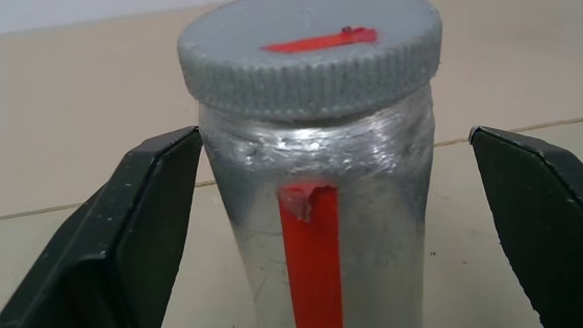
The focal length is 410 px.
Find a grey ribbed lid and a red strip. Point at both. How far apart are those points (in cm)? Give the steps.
Grey ribbed lid: pixel (234, 76), depth: about 6.2 cm
Red strip: pixel (359, 34), depth: about 6.3 cm
Offset across the image: about 2.0 cm
Depth offset = 6.3 - 6.2 = 0.1 cm
Distance = sqrt(offset across the image^2 + depth offset^2) = sqrt(2.0^2 + 0.1^2) = 2.0 cm
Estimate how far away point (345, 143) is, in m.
0.065
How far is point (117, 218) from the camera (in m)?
0.062
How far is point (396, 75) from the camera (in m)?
0.064
